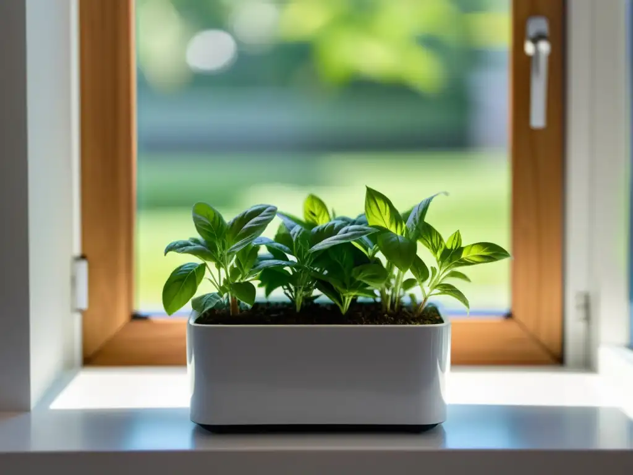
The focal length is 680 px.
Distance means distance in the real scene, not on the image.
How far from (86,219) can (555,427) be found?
81cm

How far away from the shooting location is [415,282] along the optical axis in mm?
932

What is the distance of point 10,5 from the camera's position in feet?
3.02

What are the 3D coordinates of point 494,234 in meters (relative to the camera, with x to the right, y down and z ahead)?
(0.32, -0.01, 1.21)

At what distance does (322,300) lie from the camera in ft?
3.97

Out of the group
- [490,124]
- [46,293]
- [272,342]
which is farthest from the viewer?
[490,124]

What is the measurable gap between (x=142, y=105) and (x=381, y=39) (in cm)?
44

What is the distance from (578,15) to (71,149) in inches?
34.6

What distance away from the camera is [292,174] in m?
1.21

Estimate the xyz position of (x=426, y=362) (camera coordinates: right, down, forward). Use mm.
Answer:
(134, 152, 830)

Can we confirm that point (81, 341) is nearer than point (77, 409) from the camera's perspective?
No

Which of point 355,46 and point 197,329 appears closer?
point 197,329

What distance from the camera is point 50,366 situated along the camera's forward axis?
1.05m

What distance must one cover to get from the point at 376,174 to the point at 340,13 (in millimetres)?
287

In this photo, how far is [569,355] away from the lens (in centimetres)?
118

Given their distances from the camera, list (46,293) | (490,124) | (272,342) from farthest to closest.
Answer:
1. (490,124)
2. (46,293)
3. (272,342)

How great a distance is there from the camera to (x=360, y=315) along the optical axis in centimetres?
90

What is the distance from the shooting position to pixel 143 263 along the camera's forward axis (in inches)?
47.5

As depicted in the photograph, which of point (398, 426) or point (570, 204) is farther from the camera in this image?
point (570, 204)

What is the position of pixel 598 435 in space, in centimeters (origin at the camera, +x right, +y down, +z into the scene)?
(35, 24, 84)

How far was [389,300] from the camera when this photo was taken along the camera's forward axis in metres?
0.92

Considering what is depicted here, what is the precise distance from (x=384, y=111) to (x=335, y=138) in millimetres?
98

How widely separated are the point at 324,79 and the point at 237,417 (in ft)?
2.07
